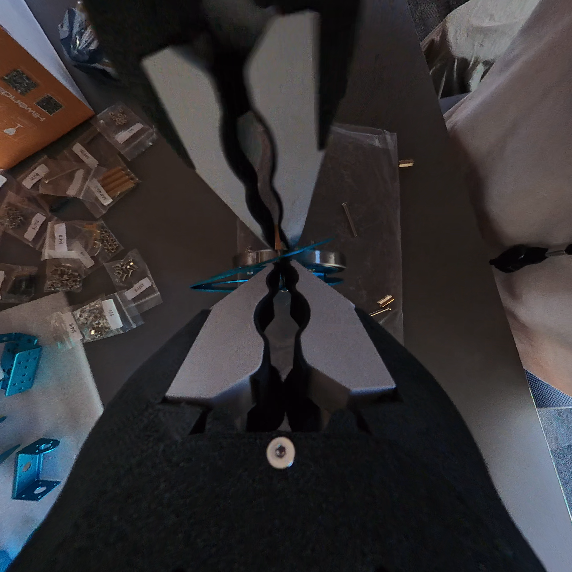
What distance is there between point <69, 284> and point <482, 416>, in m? About 0.457 metres.
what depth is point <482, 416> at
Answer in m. About 0.255 metres.
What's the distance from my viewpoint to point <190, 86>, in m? About 0.091 metres.
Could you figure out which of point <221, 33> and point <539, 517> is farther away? Point <539, 517>.
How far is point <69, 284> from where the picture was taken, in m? About 0.251 metres.
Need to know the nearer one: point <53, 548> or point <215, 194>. Point <53, 548>.
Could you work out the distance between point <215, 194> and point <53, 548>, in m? About 0.263 metres.
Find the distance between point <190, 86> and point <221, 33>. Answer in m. About 0.026 metres.
